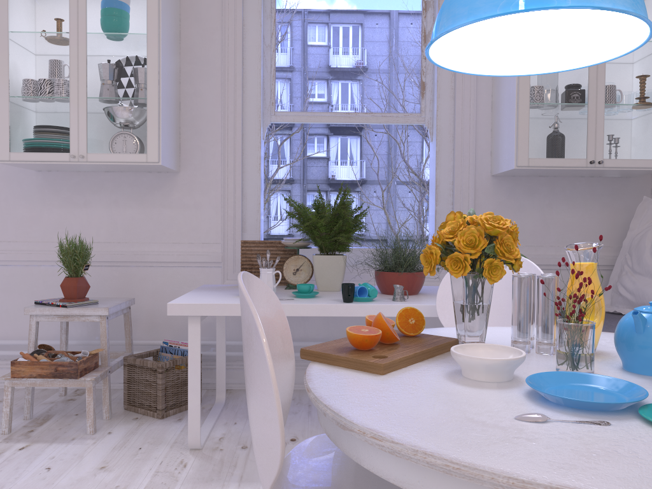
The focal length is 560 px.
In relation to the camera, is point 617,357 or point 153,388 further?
point 153,388

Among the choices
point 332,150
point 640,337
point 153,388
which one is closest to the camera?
point 640,337

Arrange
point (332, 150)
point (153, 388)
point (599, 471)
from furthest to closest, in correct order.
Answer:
point (332, 150) > point (153, 388) > point (599, 471)

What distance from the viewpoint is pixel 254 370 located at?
35.5 inches

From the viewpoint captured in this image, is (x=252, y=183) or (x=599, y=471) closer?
(x=599, y=471)

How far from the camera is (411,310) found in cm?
144

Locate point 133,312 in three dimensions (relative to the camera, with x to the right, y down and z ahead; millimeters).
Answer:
(-1113, 395, 3262)

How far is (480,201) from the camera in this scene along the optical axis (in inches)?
129

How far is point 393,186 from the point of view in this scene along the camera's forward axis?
661 cm

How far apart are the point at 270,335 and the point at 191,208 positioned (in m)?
2.20

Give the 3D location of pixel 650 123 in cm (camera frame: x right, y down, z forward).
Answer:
(166, -62, 289)

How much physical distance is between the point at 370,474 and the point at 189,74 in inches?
105

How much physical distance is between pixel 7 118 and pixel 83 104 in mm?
383

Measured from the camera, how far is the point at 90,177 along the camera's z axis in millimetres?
3233

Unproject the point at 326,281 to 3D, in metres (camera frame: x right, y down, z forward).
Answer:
(0.00, 0.18, 2.70)

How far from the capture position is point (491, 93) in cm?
326

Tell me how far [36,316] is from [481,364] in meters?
2.33

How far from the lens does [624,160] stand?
2887 millimetres

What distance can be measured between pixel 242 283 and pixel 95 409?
192 centimetres

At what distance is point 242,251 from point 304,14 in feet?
4.94

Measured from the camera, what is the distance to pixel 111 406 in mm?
2715

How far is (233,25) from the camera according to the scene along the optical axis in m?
3.22

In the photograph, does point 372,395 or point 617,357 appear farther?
point 617,357
